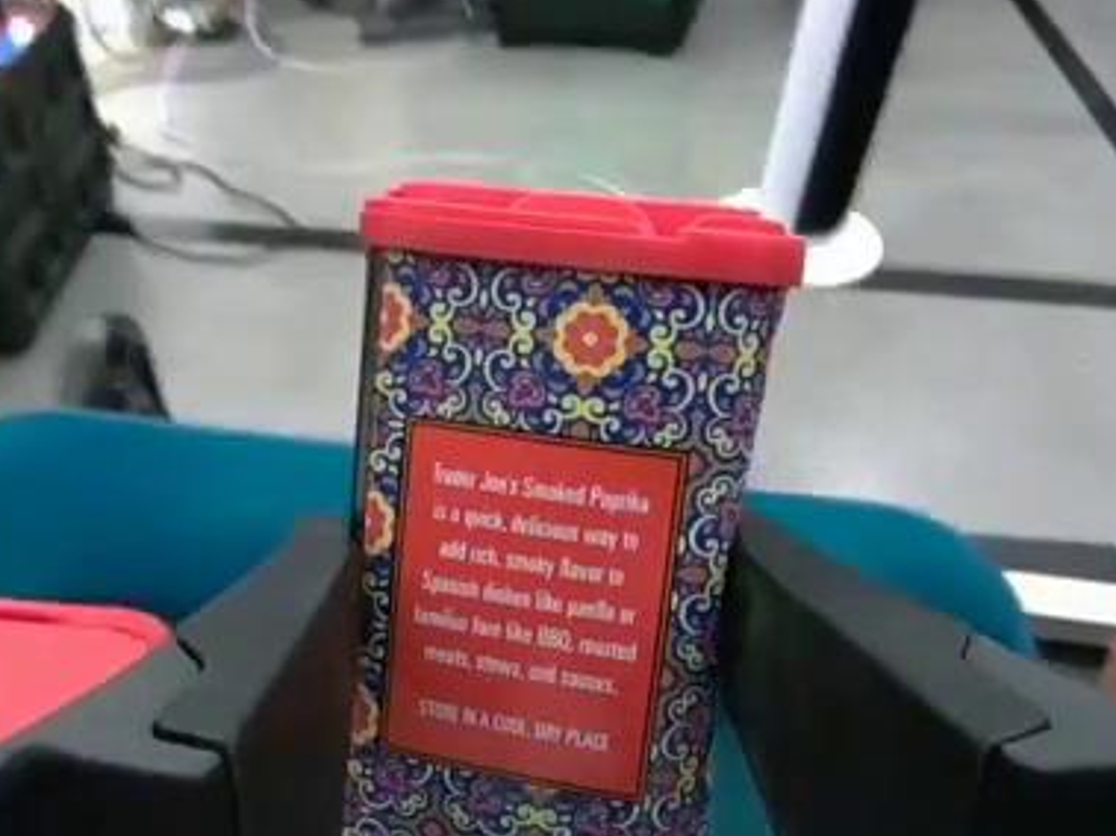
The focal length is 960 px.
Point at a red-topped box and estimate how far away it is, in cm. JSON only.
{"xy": [575, 310], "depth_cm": 9.3}
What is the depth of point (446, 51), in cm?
240.7
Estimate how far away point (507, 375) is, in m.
0.096
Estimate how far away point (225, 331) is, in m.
1.631
